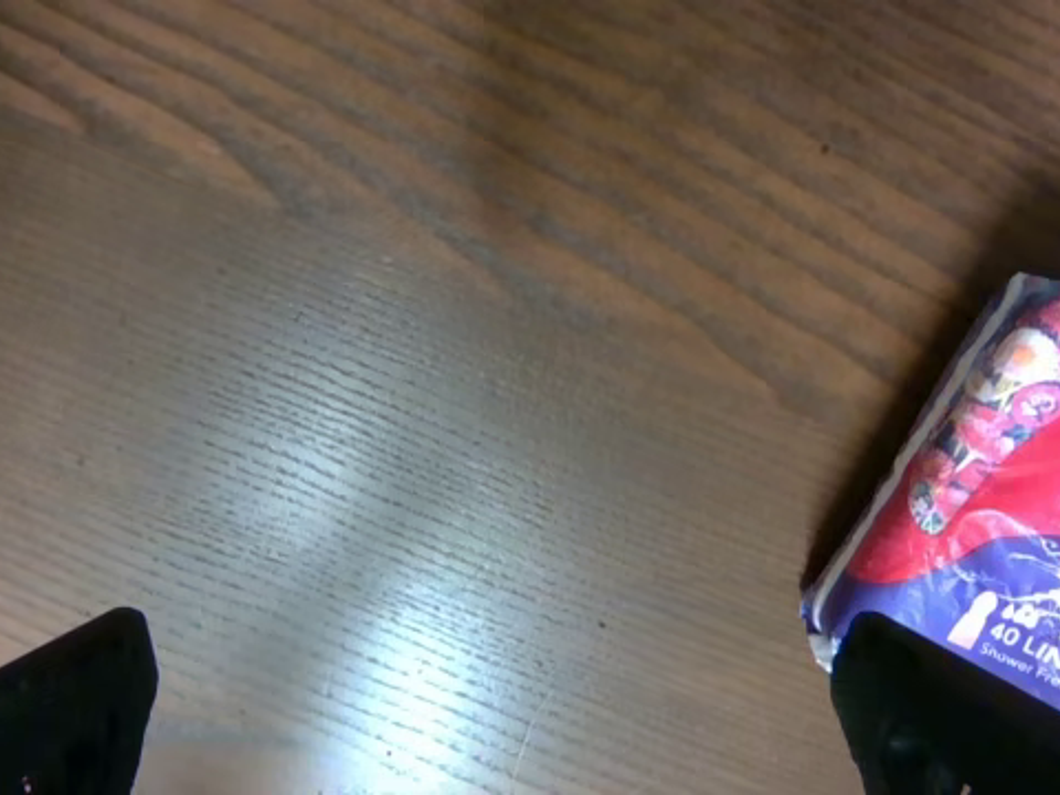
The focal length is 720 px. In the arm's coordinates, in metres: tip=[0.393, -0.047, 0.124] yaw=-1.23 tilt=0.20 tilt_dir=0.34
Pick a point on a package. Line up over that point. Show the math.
Package: pixel (1016, 550)
Going straight down, the gripper lands at: (483, 400)
Error right in the picture ≈ 0.131 m
Error up in the picture ≈ -0.022 m
Picture right, in the arm's axes = (cos(yaw), sin(yaw)) = (cos(-1.23), sin(-1.23)) = (0.334, -0.942)
Picture up, in the arm's axes = (-sin(yaw), cos(yaw)) = (0.942, 0.334)
Move = error right · picture right + error up · picture up = 0.131 · (0.334, -0.942) + (-0.022) · (0.942, 0.334) = (0.023, -0.131) m
New position = tip + move = (0.393, -0.047) + (0.023, -0.131) = (0.416, -0.178) m
Length of the move = √(0.023² + (-0.131)²) = 0.133 m
Lined up to begin with (within 0.02 m)? 0.133 ≥ 0.02, so no
